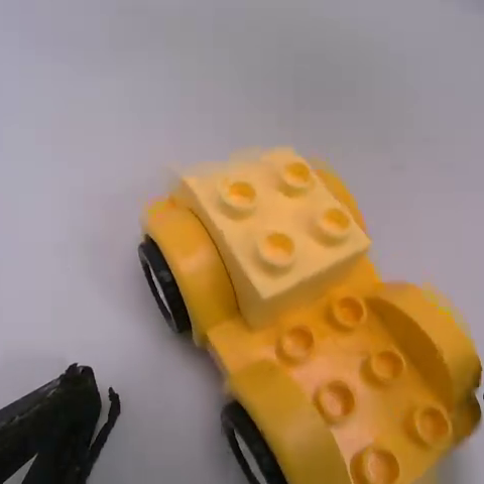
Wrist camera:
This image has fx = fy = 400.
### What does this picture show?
A yellow toy vehicle made of chunky building-block parts, with black-rimmed wheels and a paler yellow block on top, is seen close up beside a black gripper finger.

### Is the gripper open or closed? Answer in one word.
Open

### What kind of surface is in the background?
It is a plain, pale grey surface.

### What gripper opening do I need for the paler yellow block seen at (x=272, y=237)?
roughly 3.2 cm

